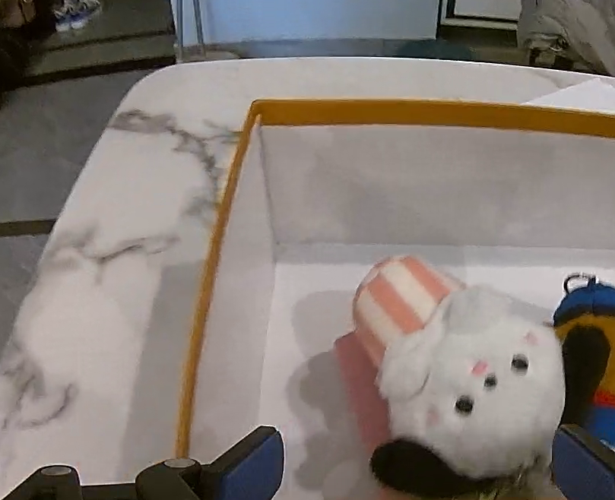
Please report the distance between the lens and the orange-rimmed box seen at (489,115). In inches, please. Answer in JSON. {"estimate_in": 10.3}
For this image, determine the depth of the spot at (179,492). In inches, please. Answer in JSON. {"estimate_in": 3.5}
Distance of the spot at (87,114) from the lens in inches? Answer in JSON. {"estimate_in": 63.4}
